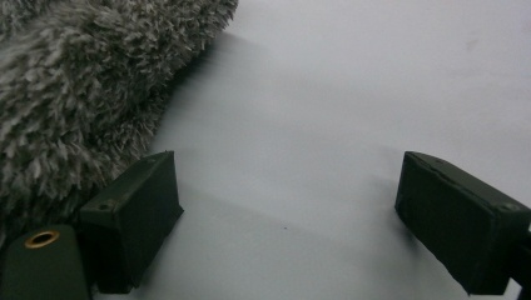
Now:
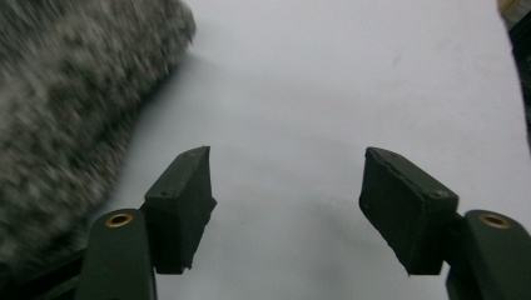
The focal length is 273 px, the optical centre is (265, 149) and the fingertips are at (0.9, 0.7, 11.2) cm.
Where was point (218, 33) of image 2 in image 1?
[263, 13]
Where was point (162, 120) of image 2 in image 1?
[195, 104]
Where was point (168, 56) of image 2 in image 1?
[206, 30]
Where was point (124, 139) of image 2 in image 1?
[153, 122]
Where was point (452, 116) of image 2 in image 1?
out of view
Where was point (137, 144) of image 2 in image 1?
[167, 128]
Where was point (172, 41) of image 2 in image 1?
[211, 13]
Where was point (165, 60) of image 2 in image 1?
[206, 37]
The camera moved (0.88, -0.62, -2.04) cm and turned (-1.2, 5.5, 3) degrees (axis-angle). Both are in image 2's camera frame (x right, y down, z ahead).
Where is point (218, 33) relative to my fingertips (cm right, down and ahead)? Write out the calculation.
Match in image 1: (263, 13)
Lens distortion: small
Without the rotation = (263, 13) rotated by (1.2, -5.5, -3) degrees = (229, 6)
Disparity in y = 6 - 33 = -27 px
Pixels from centre = 6 - 149 = -143 px
Depth = (focal length * move down - pixels from centre * move ahead) / disparity = (273 * (-0.62) - (-143) * (-2.04)) / (-27) = (-169.26 - 291.72) / (-27) = -460.98 / (-27) = 17.1 cm
Right of the camera = (x - centre x) * depth / focal length = (218 - 265) * 17.1 / 273 = -2.9 cm
Down from the camera = (y - centre y) * depth / focal length = (33 - 149) * 17.1 / 273 = -7.3 cm
From the fingertips = (right, down, depth) - fingertips = (-2.9, -7.3, 17.1) - (0.9, 0.7, 11.2) = (-3.8, -8.0, 5.9) cm
Between the fingers? no
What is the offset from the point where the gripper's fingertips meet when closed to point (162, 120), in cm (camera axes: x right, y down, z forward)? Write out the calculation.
Match in image 1: (195, 104)
Lens distortion: small
Without the rotation = (195, 104) rotated by (1.2, -5.5, -3) degrees = (163, 101)
Disparity in y = 101 - 120 = -19 px
Pixels from centre = 101 - 149 = -48 px
Depth = (focal length * move down - pixels from centre * move ahead) / disparity = (273 * (-0.62) - (-48) * (-2.04)) / (-19) = (-169.26 - 97.92) / (-19) = -267.18 / (-19) = 14.1 cm
Right of the camera = (x - centre x) * depth / focal length = (162 - 265) * 14.1 / 273 = -5.3 cm
Down from the camera = (y - centre y) * depth / focal length = (120 - 149) * 14.1 / 273 = -1.5 cm
From the fingertips = (right, down, depth) - fingertips = (-5.3, -1.5, 14.1) - (0.9, 0.7, 11.2) = (-6.2, -2.2, 2.9) cm
Between the fingers? no
